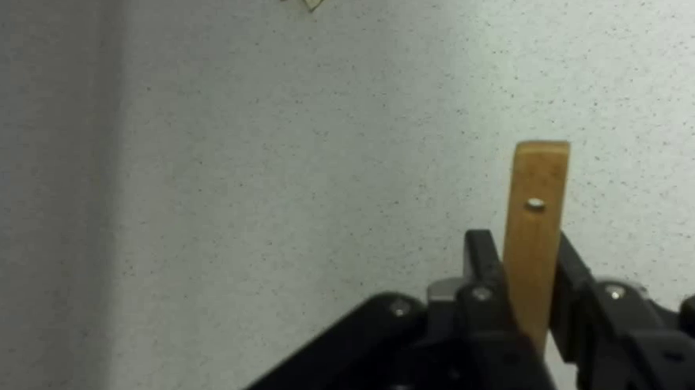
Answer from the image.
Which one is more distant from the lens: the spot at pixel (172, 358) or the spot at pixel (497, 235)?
the spot at pixel (172, 358)
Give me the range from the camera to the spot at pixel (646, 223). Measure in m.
0.301 meters
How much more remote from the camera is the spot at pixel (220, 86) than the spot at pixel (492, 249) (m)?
0.325 meters
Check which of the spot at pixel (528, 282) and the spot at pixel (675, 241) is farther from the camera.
the spot at pixel (675, 241)
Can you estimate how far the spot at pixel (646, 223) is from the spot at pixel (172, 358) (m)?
0.336 meters
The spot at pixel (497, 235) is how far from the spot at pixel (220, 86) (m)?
0.258 meters
